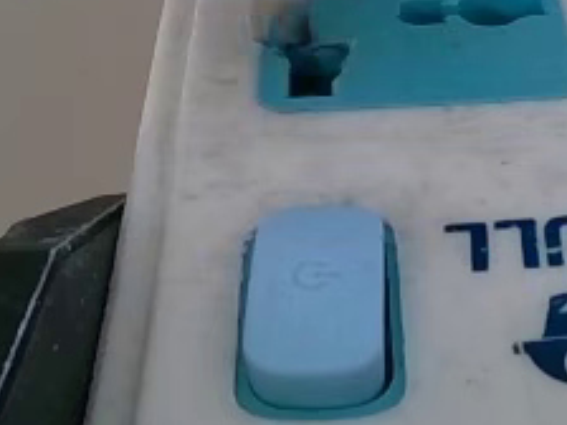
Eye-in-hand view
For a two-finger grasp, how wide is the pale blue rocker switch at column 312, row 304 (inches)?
0.4 inches
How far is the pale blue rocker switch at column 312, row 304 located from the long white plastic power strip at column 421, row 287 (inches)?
0.4 inches
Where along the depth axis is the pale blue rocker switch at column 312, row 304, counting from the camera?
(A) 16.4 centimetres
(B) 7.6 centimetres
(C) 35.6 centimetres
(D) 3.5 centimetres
(B)
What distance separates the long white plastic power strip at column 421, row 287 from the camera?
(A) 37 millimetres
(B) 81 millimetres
(B)
